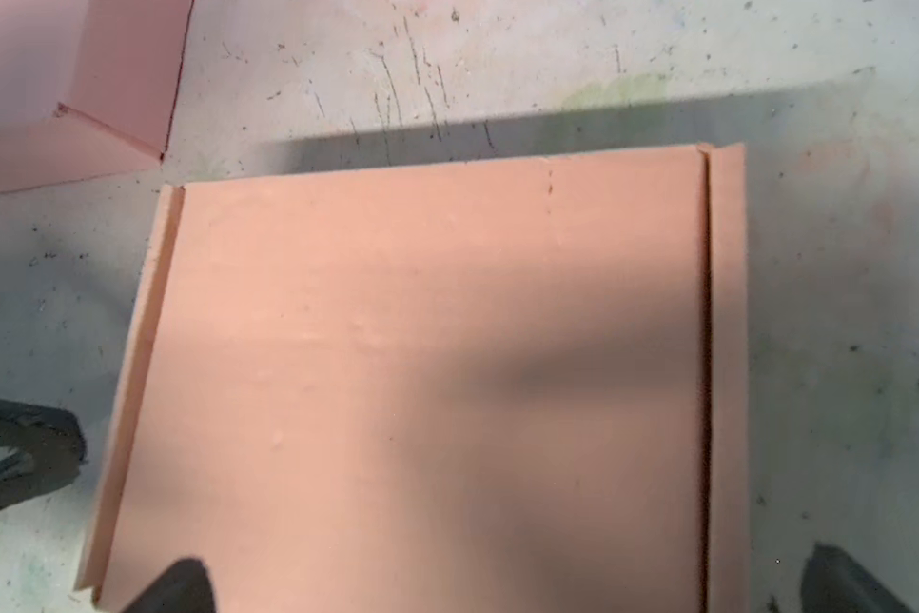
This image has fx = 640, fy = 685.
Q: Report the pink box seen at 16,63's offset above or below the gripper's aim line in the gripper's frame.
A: up 2.9 centimetres
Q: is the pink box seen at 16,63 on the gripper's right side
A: no
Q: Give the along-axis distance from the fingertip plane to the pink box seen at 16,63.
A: approx. 17.4 centimetres
